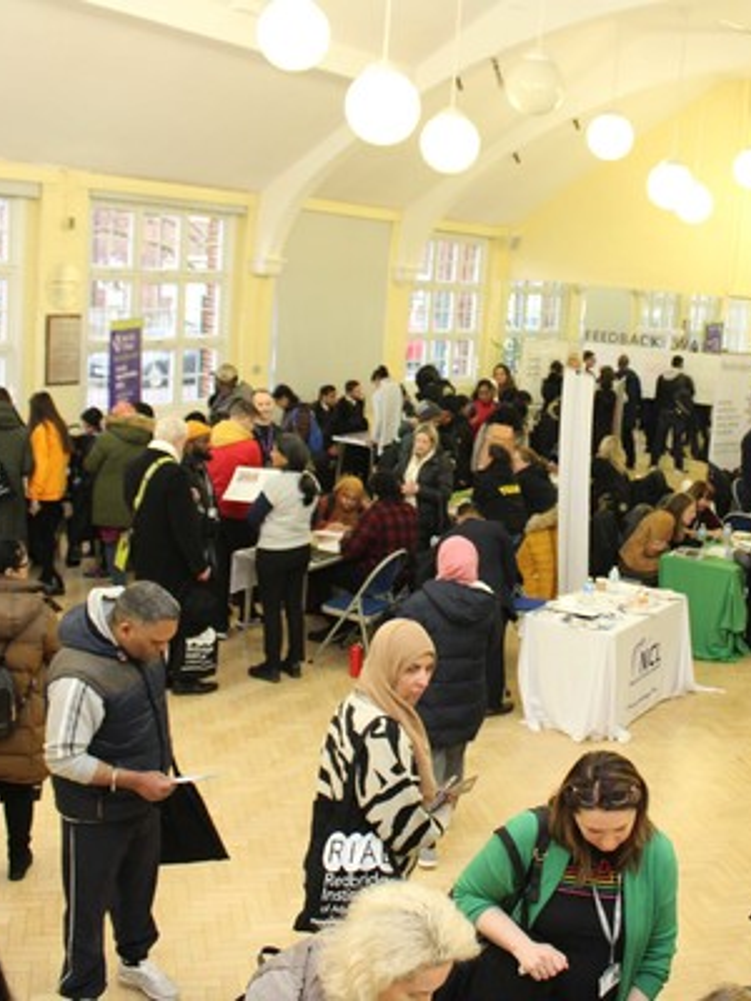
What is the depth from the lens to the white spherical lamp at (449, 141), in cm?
648.4
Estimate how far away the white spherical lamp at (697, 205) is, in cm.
1032.4
